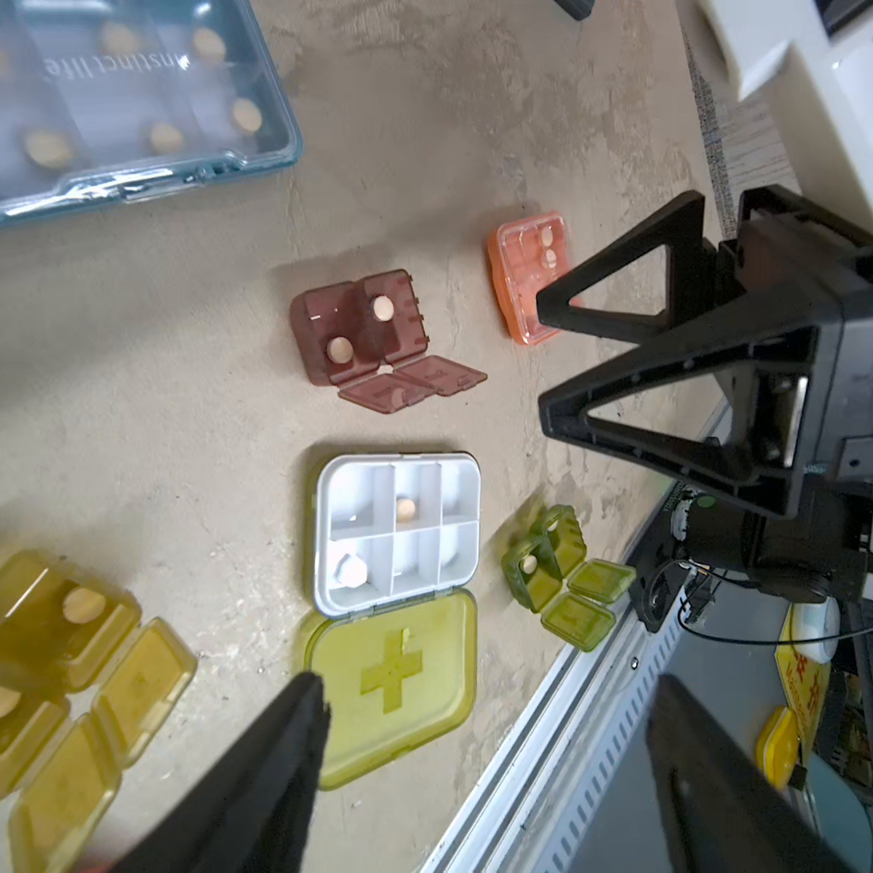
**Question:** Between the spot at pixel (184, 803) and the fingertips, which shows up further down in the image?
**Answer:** The spot at pixel (184, 803).

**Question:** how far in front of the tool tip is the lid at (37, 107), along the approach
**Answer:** About 4.6 inches.

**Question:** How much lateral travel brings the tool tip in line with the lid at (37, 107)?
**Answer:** 5.6 inches to the left.

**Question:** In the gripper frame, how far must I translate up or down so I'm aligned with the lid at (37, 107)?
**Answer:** 4.0 inches up.

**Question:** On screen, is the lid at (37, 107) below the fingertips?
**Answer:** No.

